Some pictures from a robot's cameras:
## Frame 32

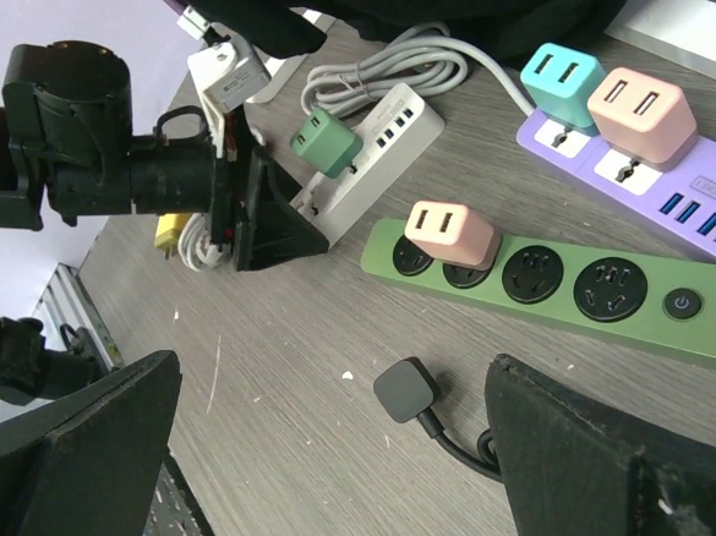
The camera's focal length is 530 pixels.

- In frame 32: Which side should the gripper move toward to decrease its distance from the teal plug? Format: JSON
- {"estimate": "right"}
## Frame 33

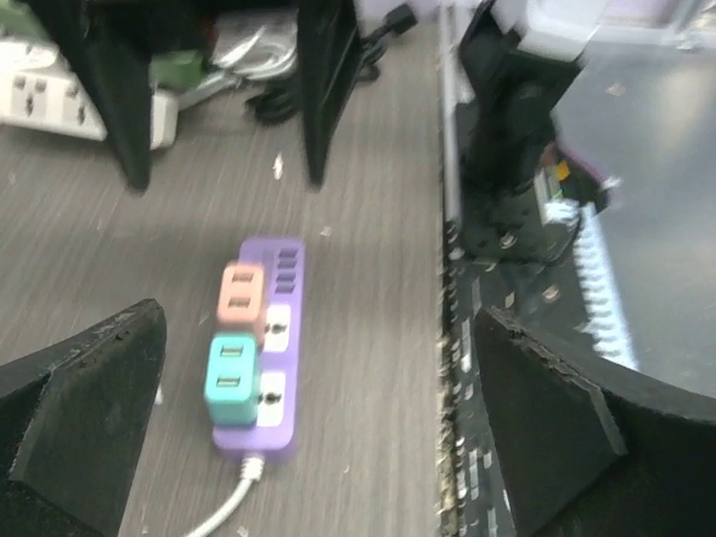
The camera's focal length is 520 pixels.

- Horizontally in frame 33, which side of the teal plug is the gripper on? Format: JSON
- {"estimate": "right"}
